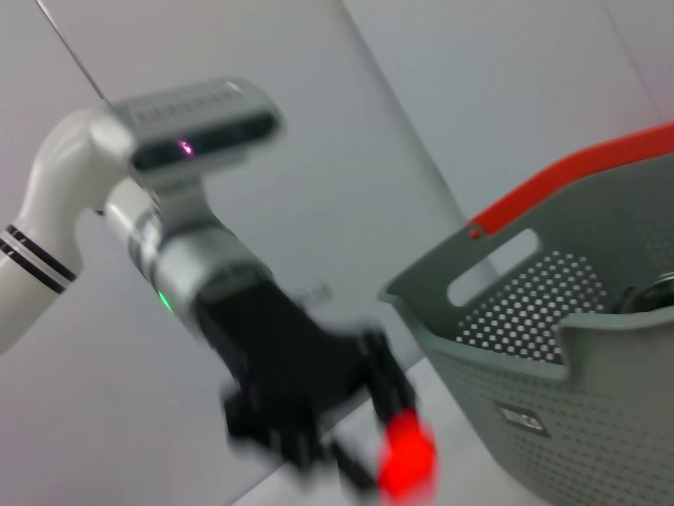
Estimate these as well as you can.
What's the distance to the red-orange handle at (570, 178) from the camera position?
A. 614 mm
B. 1126 mm
A
Distance of the spot at pixel (120, 296) from the lens?
A. 782 mm
B. 1415 mm
A
How much is the distance from the spot at pixel (299, 150) to the red-orange handle at (570, 178)?
A. 379 mm
B. 212 mm
C. 678 mm
D. 119 mm
A
How far is the spot at pixel (380, 224) from me, looking through this camera?
A. 430 mm
B. 899 mm
B
Could you check which is nearer to the camera, the spot at pixel (422, 113) or the spot at pixel (614, 431)?
A. the spot at pixel (614, 431)
B. the spot at pixel (422, 113)
A
Find the distance between the spot at pixel (299, 150) and the camera.
A. 486 mm
B. 864 mm
B
